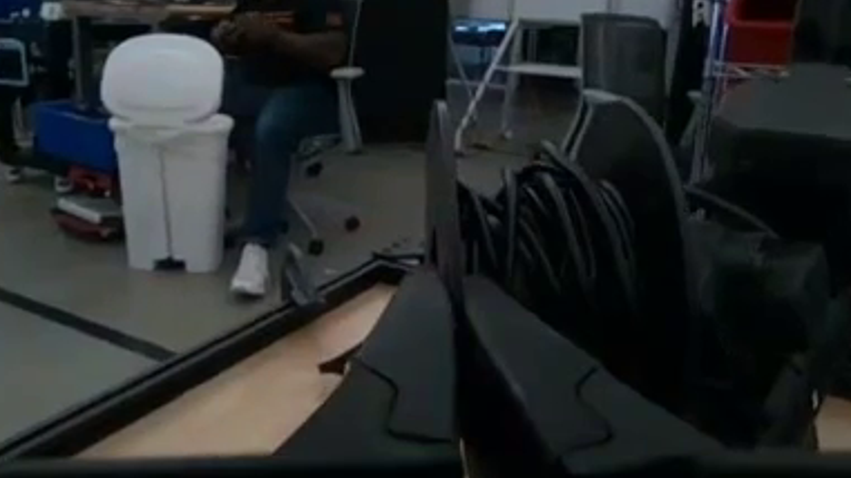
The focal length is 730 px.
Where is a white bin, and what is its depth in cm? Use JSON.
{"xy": [170, 157], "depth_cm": 268.1}
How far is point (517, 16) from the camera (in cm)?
437.1
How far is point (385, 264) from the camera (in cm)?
70.4
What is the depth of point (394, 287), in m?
0.689
